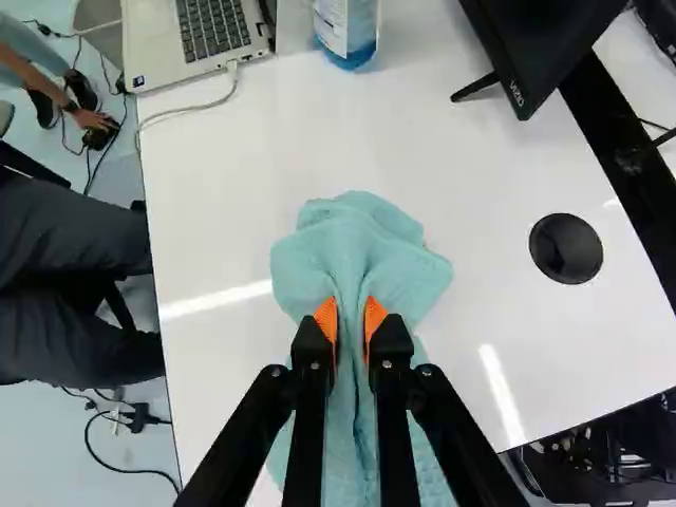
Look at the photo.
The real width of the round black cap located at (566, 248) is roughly 4 inches.
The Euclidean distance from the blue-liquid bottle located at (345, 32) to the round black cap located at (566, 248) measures 15 inches.
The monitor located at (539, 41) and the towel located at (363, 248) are 11 inches apart.
